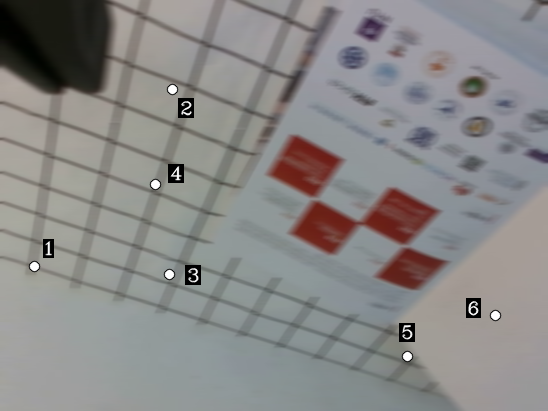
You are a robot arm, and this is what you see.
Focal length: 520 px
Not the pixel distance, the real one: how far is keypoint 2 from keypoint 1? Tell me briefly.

Around 27.9 cm, point to point.

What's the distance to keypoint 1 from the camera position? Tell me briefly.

Depth: 55.6 cm.

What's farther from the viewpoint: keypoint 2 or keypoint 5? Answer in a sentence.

I think keypoint 5.

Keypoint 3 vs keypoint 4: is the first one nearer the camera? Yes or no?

no

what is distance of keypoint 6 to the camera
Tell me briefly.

Estimated at 47.7 cm.

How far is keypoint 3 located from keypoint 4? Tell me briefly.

Estimated: 11.8 cm.

